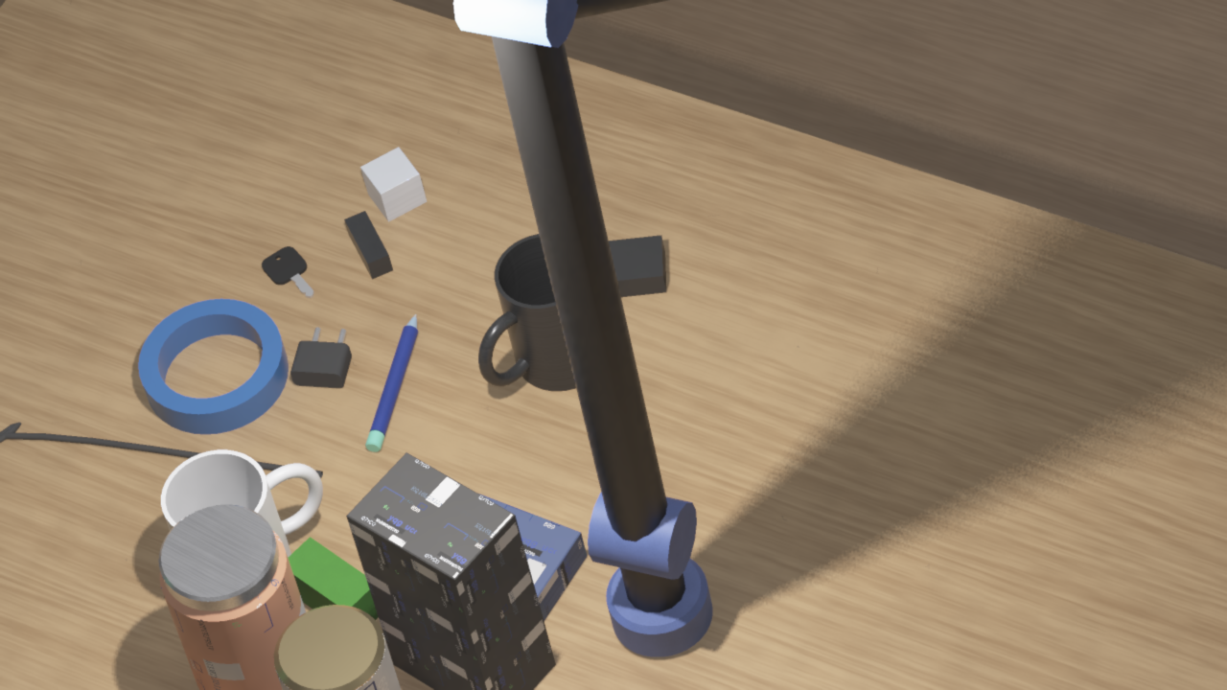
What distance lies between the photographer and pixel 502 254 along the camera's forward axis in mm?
3428

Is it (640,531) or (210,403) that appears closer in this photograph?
(640,531)

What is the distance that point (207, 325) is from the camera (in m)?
3.533

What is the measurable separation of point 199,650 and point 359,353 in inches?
12.71

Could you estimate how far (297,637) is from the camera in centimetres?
322.9

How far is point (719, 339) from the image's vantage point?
347.4 cm

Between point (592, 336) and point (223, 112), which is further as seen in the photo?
point (223, 112)

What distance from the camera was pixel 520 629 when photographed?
128.29 inches

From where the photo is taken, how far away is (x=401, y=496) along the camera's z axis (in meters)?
3.208

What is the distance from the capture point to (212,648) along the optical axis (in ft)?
10.717

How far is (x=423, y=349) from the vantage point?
3508 millimetres

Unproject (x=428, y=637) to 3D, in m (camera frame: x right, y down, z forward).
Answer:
(-0.123, 0.194, 3.262)

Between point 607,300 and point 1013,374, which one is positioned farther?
point 1013,374

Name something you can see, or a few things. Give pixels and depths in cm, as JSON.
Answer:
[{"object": "jar", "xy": [228, 595], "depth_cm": 322.7}, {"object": "block", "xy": [368, 244], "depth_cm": 355.2}]

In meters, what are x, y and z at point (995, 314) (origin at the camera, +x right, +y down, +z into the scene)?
(0.268, -0.021, 3.451)

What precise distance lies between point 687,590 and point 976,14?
1343 millimetres

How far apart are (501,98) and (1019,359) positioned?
46.9cm

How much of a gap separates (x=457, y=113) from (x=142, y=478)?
0.383 meters
